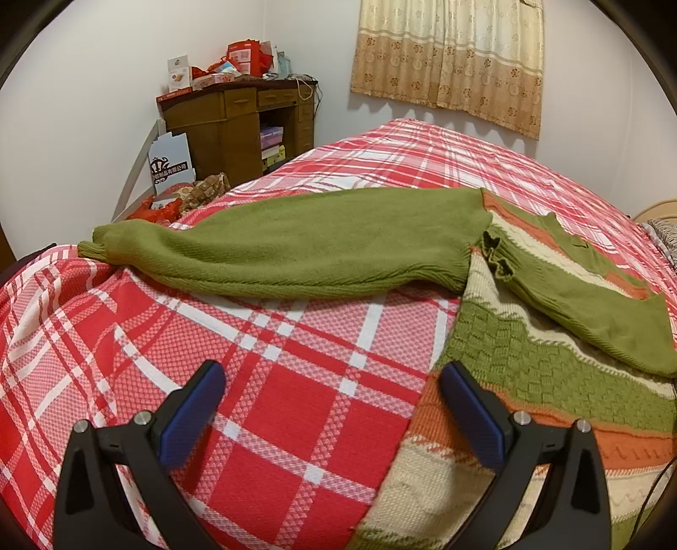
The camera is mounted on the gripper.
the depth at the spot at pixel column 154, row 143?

108.8 cm

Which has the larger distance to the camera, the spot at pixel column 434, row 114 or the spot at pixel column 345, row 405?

the spot at pixel column 434, row 114

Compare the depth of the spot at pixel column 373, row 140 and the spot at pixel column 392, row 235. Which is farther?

the spot at pixel column 373, row 140

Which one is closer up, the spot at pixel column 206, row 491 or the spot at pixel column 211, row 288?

the spot at pixel column 206, row 491

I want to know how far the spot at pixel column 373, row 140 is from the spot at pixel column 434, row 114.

157.0 cm

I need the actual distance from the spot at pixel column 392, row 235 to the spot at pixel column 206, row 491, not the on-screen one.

17.6 cm

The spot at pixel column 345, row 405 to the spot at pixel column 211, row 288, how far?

9.2 cm

